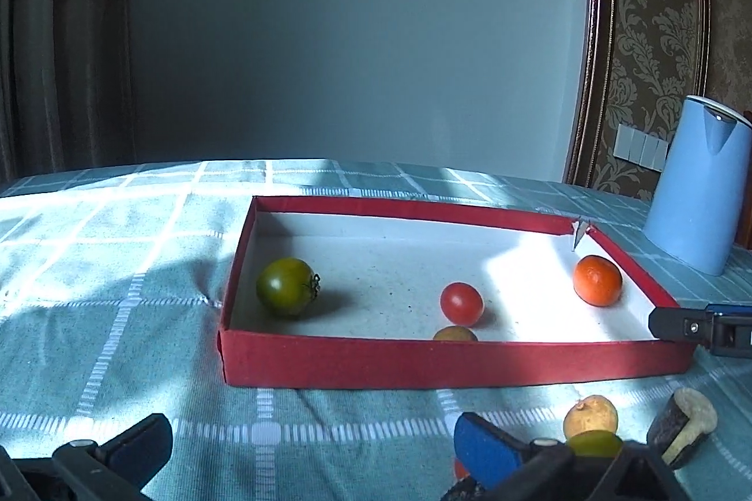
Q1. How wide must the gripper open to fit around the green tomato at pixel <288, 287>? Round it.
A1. It's about 3 centimetres across.

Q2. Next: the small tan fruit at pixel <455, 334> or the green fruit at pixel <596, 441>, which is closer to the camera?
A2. Going with the green fruit.

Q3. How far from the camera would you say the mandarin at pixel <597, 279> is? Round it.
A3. Around 28 centimetres.

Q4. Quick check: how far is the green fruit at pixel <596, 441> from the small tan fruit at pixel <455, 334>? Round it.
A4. I get 9 centimetres.

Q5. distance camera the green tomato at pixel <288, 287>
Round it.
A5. The depth is 24 centimetres.

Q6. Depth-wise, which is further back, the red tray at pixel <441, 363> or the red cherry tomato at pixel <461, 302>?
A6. It's the red cherry tomato.

